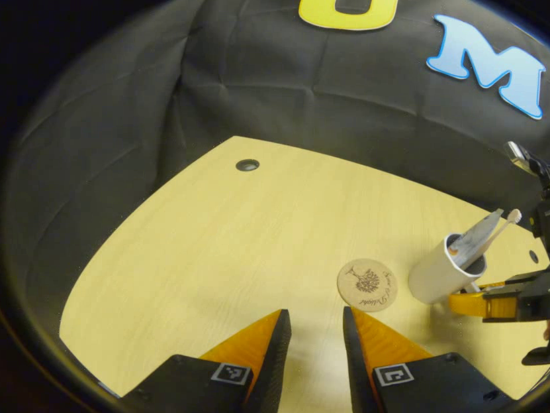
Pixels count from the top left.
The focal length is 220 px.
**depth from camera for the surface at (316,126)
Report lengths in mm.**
631 mm.

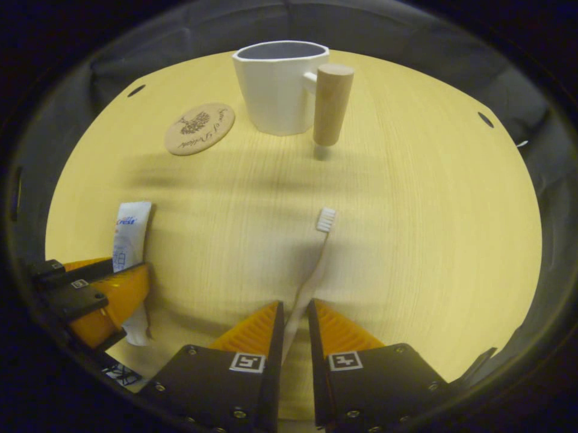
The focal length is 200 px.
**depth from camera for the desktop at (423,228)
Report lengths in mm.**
153 mm.

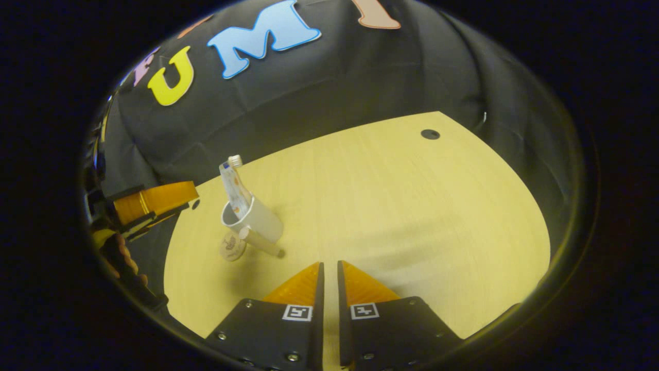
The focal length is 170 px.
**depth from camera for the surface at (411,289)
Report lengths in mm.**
169 mm.

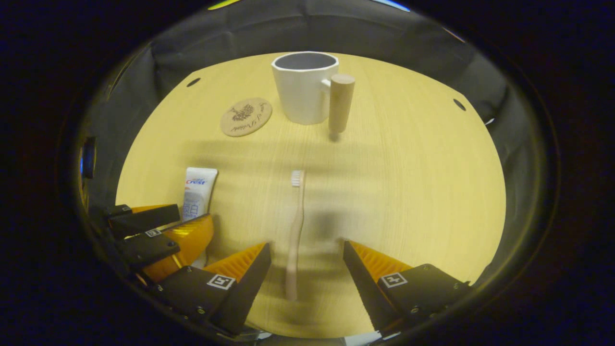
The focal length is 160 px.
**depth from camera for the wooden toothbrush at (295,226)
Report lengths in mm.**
169 mm.

